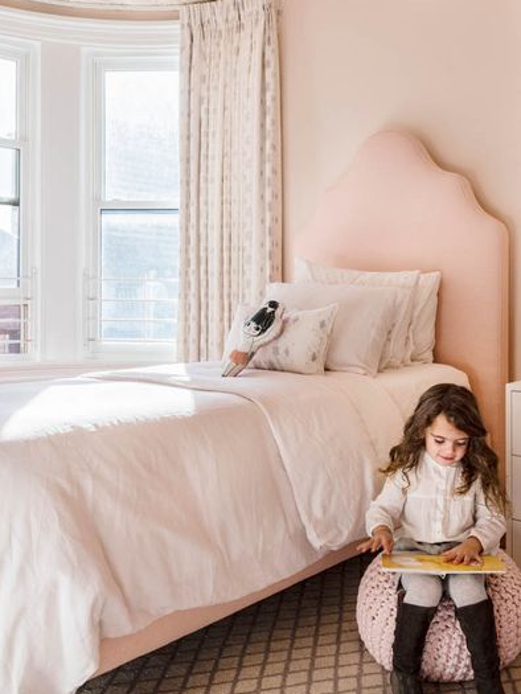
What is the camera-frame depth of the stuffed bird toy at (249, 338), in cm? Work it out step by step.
Opposite edges: (283, 309), (221, 371)
True size across the view ≈ 31.8 cm
Apparent size = √((283 - 221)² + (371 - 309)²) = 88 px
Focal length ≈ 750 px
Depth = focal length × true size / apparent size = 750 × 31.8 / 88 = 271.0 cm
